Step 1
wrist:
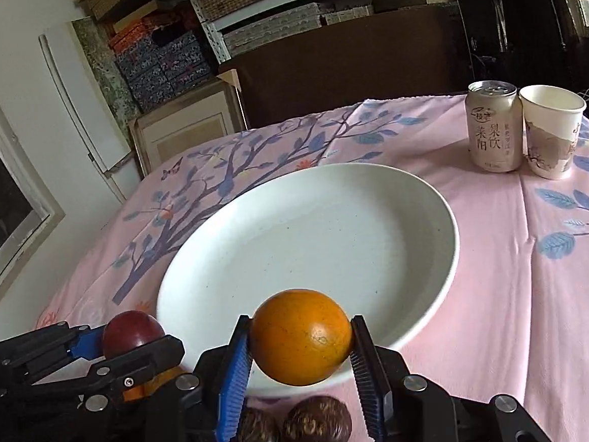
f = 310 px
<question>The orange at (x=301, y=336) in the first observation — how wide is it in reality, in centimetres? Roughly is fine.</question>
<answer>I'd estimate 4 cm.</answer>
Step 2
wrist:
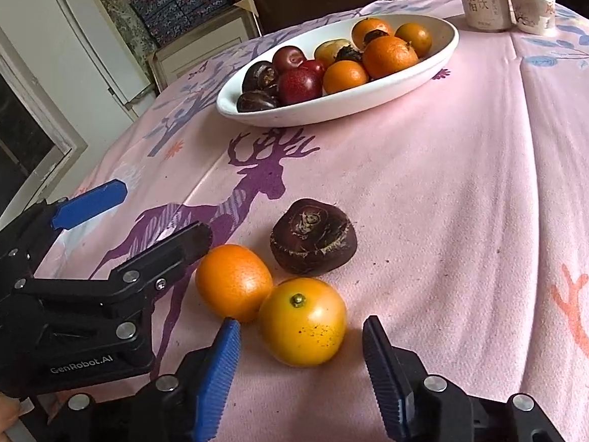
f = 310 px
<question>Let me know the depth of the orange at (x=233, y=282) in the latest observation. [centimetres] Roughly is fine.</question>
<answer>Close to 14 cm.</answer>
